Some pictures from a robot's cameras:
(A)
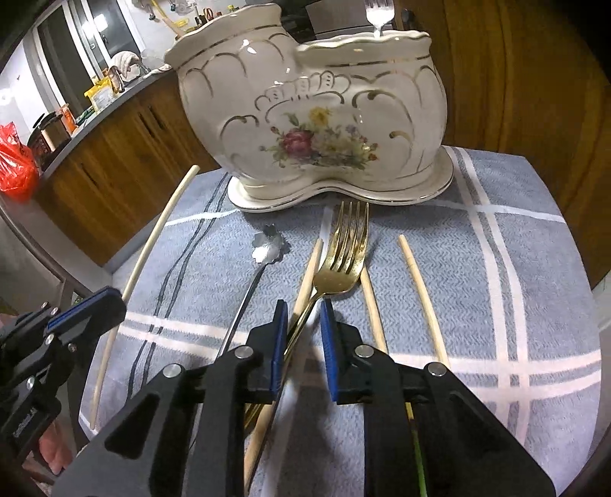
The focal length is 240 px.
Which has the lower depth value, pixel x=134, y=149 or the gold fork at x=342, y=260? The gold fork at x=342, y=260
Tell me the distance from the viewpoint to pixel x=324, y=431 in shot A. 3.4 inches
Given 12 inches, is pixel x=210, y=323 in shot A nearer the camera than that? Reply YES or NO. YES
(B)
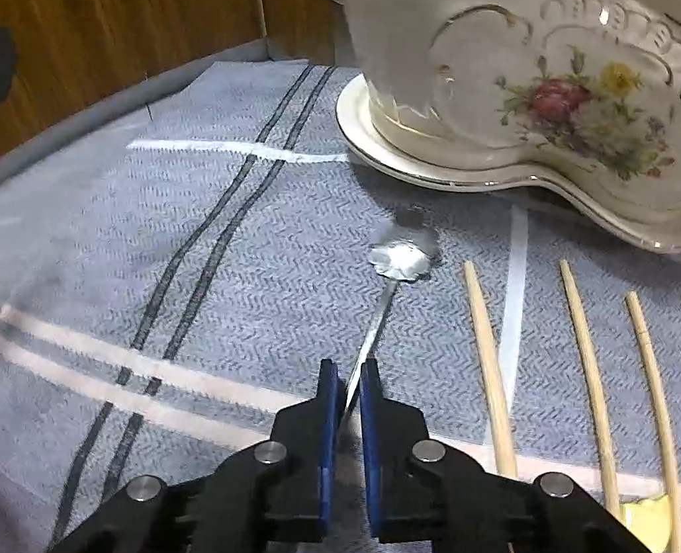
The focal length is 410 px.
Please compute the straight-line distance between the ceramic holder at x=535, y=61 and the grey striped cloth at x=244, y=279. 4.9 inches
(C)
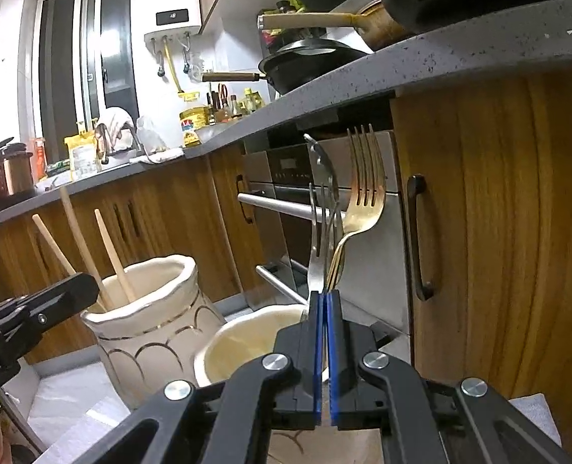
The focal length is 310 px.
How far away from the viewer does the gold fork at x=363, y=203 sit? 6.3 inches
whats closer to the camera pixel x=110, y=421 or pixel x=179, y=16 Pixel x=110, y=421
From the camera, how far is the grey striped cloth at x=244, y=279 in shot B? 5.9 inches
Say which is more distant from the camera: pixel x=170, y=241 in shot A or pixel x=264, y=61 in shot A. Pixel x=170, y=241 in shot A
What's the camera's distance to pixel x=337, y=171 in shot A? 5.8 inches
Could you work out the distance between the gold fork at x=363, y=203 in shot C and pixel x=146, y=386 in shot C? 6.1 inches
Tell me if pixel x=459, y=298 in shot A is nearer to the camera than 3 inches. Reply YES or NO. NO
